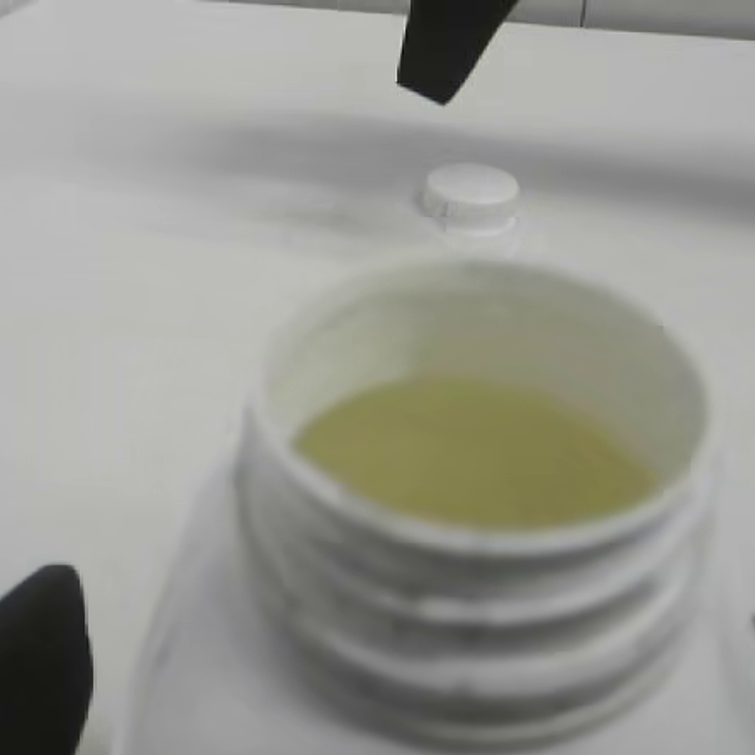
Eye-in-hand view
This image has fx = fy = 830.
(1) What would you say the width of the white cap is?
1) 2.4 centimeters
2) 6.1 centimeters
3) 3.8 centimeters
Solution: 3
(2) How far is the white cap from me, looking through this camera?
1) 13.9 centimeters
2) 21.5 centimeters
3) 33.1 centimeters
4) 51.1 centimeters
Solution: 3
